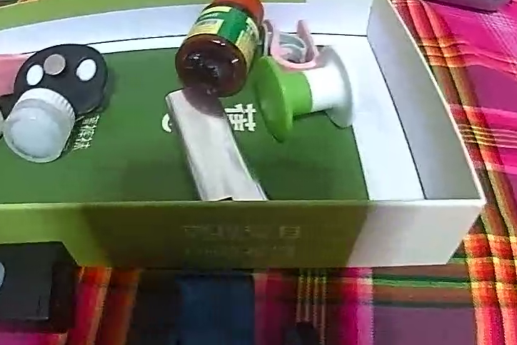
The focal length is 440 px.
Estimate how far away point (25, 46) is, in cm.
21.9
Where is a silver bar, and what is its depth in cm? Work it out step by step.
Location: (222, 176)
Edge pixels: (187, 161), (234, 138)
Apparent span = √((234 − 187)² + (161 − 138)²) = 52 px
Real span ≈ 1.9 cm
Depth = focal length × real span ÷ apparent span = 440 × 1.9 ÷ 52 = 16.1 cm
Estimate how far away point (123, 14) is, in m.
0.208
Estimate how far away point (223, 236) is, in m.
0.123
